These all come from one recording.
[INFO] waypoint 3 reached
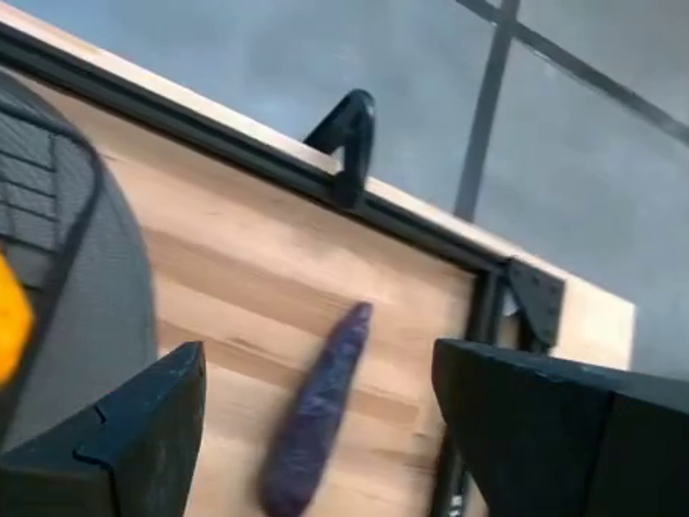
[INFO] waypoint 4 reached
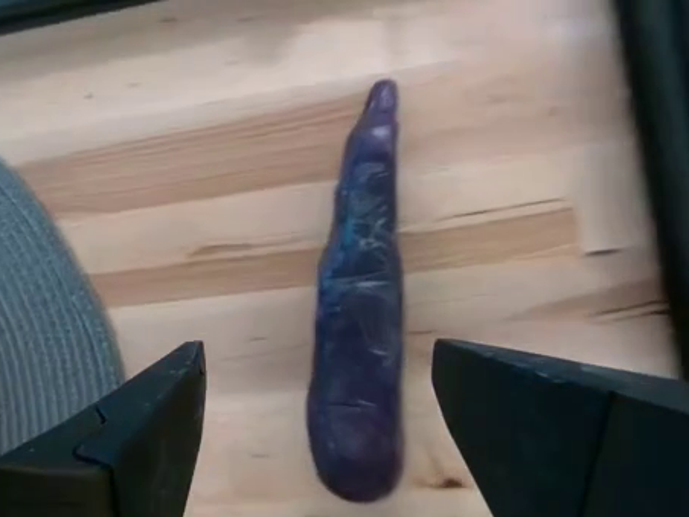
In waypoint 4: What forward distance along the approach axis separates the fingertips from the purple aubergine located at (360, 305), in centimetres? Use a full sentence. Along the gripper's pointing direction, the purple aubergine located at (360, 305) lies ahead of the fingertips by 6.9 cm.
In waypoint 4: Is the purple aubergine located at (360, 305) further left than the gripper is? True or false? False
